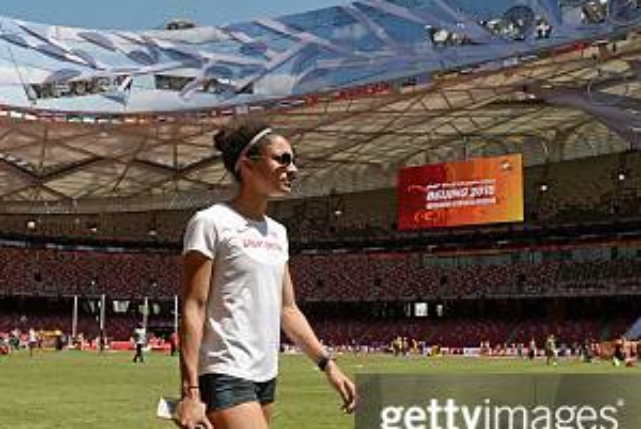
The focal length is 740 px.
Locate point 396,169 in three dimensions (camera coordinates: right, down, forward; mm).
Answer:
(6205, -3630, 64214)

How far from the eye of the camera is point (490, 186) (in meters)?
48.7

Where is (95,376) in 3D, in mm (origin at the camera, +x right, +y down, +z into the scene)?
(-6683, 4802, 21074)

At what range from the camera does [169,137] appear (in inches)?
2113

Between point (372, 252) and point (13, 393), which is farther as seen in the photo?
point (372, 252)

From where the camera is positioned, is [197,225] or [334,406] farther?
[334,406]

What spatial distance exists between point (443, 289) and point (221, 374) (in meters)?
64.0

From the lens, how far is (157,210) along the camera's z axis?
7090 centimetres

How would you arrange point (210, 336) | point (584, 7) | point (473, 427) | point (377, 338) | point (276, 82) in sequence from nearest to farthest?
1. point (210, 336)
2. point (473, 427)
3. point (584, 7)
4. point (276, 82)
5. point (377, 338)

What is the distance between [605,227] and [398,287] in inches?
685

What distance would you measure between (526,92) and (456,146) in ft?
46.3

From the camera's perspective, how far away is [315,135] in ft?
181

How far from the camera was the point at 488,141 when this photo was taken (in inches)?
2417

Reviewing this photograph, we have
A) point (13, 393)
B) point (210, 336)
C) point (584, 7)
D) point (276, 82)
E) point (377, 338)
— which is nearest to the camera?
point (210, 336)

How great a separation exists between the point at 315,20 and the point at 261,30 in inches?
185

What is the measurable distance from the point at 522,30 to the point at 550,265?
2566 centimetres

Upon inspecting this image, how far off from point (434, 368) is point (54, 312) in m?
46.6

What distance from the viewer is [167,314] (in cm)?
6893

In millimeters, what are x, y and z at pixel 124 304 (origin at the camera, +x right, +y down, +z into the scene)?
(-18490, 8448, 68091)

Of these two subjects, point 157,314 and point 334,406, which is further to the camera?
point 157,314

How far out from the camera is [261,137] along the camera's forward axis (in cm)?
333

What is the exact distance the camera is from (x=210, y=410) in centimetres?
289

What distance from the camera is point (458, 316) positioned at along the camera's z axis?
6501 centimetres
